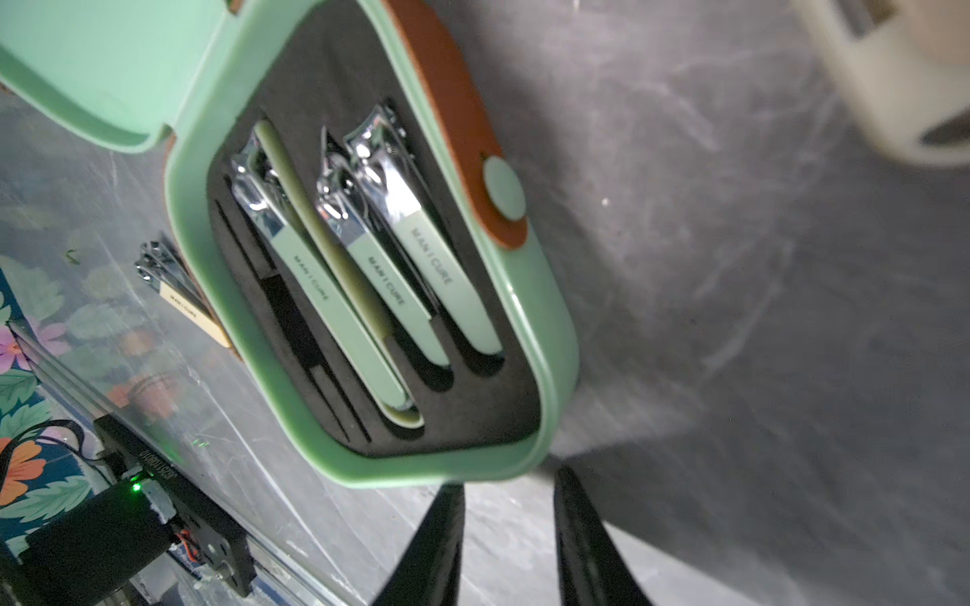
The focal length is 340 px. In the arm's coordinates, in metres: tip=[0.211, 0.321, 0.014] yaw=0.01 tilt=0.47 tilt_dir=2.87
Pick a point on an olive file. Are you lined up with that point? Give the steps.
Olive file: at (324, 251)
Going straight down, the gripper lands at: (505, 468)
Gap right in the image ≈ -0.043 m
Gap up in the image ≈ 0.061 m
Image right, in the arm's axes = (cos(yaw), sin(yaw)) = (cos(0.01), sin(0.01)) = (1.000, 0.010)
Image up, in the arm's axes = (-sin(yaw), cos(yaw)) = (-0.010, 1.000)
Move = gap right × image right + gap up × image up = -0.043 × (1.000, 0.010) + 0.061 × (-0.010, 1.000) = (-0.044, 0.061) m
Target = tip + move = (0.211, 0.321) + (-0.044, 0.061) = (0.167, 0.382) m
Length of the move = √((-0.044)² + 0.061²) = 0.075 m
Lined up (within 0.02 m)? 0.075 ≥ 0.02, so no
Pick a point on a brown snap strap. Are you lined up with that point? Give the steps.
Brown snap strap: at (461, 132)
Going straight down, the gripper lands at: (505, 468)
Gap right in the image ≈ -0.004 m
Gap up in the image ≈ 0.085 m
Image right, in the arm's axes = (cos(yaw), sin(yaw)) = (cos(0.01), sin(0.01)) = (1.000, 0.010)
Image up, in the arm's axes = (-sin(yaw), cos(yaw)) = (-0.010, 1.000)
Move = gap right × image right + gap up × image up = -0.004 × (1.000, 0.010) + 0.085 × (-0.010, 1.000) = (-0.005, 0.085) m
Target = tip + move = (0.211, 0.321) + (-0.005, 0.085) = (0.206, 0.406) m
Length of the move = √((-0.005)² + 0.085²) = 0.085 m
Lined up (within 0.02 m)? 0.085 ≥ 0.02, so no
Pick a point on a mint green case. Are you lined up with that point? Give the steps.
Mint green case: at (362, 460)
Going straight down, the gripper lands at: (505, 468)
Gap right in the image ≈ -0.046 m
Gap up in the image ≈ -0.007 m (measured parallel to the ground, though from here the point appears above the landing spot)
Image right, in the arm's axes = (cos(yaw), sin(yaw)) = (cos(0.01), sin(0.01)) = (1.000, 0.010)
Image up, in the arm's axes = (-sin(yaw), cos(yaw)) = (-0.010, 1.000)
Move = gap right × image right + gap up × image up = -0.046 × (1.000, 0.010) + (-0.007) × (-0.010, 1.000) = (-0.046, -0.007) m
Target = tip + move = (0.211, 0.321) + (-0.046, -0.007) = (0.165, 0.314) m
Length of the move = √((-0.046)² + (-0.007)²) = 0.047 m
Lined up (within 0.02 m)? 0.047 ≥ 0.02, so no
